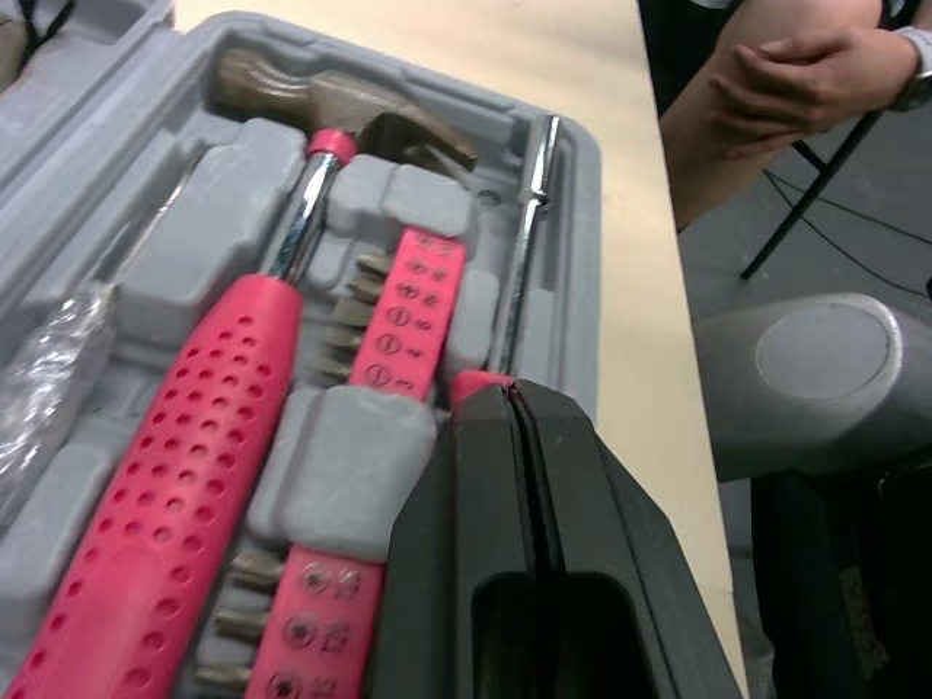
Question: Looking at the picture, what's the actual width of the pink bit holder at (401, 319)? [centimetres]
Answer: The pink bit holder at (401, 319): about 1.6cm.

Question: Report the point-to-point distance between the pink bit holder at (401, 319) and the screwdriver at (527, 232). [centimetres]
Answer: Close to 4.7cm.

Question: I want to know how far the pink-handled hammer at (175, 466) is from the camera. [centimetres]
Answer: Approximately 9.3cm.

